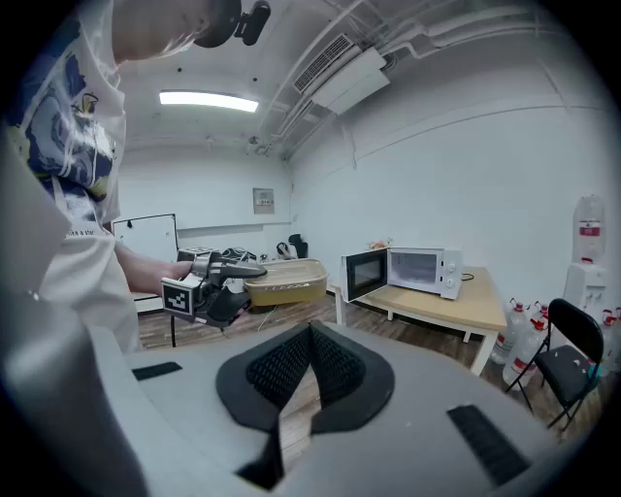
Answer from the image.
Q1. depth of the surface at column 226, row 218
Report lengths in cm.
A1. Roughly 248.0 cm

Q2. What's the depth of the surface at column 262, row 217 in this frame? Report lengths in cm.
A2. Roughly 287.8 cm

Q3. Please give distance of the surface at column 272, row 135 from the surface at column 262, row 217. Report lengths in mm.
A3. Roughly 1596 mm

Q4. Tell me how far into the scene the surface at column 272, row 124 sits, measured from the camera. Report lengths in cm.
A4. Roughly 212.7 cm

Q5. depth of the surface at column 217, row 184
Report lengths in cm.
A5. Roughly 234.3 cm

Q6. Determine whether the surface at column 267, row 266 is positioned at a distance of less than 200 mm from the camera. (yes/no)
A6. No

